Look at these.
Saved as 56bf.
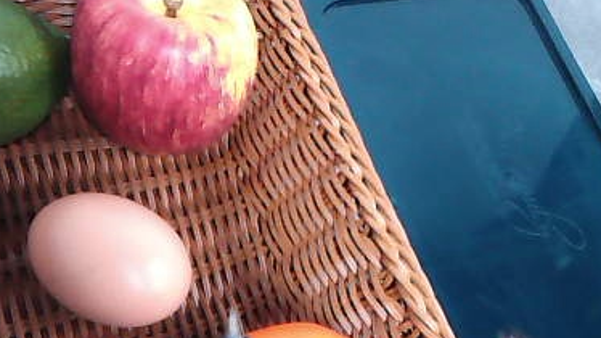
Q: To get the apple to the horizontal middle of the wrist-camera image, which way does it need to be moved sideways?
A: Right
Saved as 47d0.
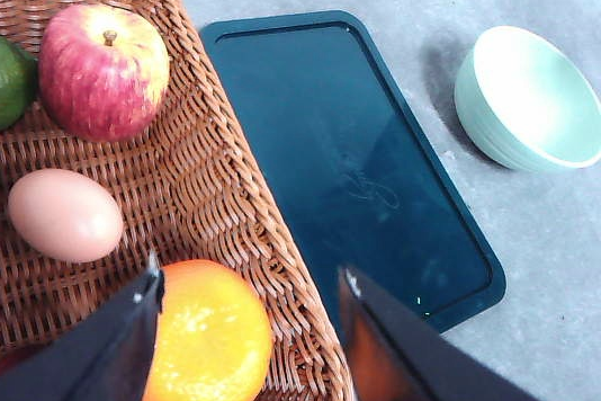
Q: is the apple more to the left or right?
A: Left
